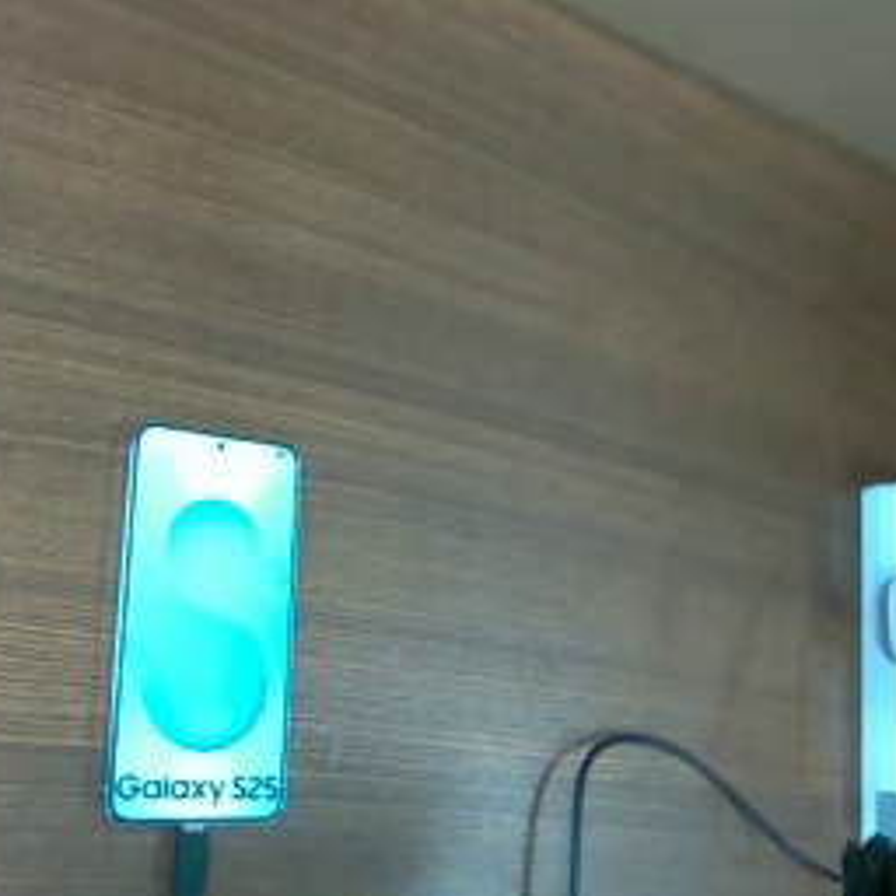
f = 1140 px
(1) How long is the phone located at (x=215, y=484) from one end to the other?
Solution: 0.144 meters
(2) Is the phone located at (x=215, y=484) more than 0.046 meters in width?
Solution: yes
(3) If I'm looking through this camera, how far away is the phone located at (x=215, y=484)?
Solution: 0.439 meters
